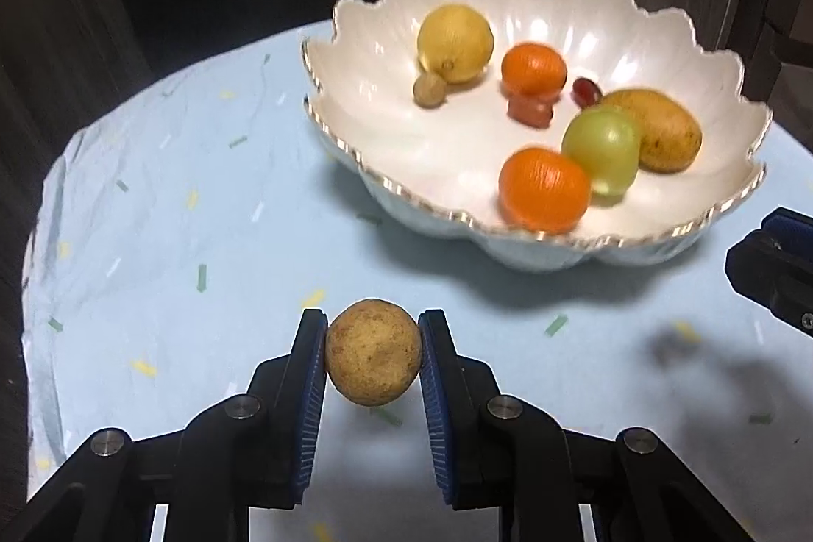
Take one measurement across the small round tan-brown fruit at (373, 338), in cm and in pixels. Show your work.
Actual size ≈ 2.7 cm
Endpoints: (373, 298), (373, 407)
Apparent size = 407 - 298 = 109 px
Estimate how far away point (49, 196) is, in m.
0.276
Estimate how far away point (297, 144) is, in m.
0.294
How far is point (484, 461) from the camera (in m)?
0.066
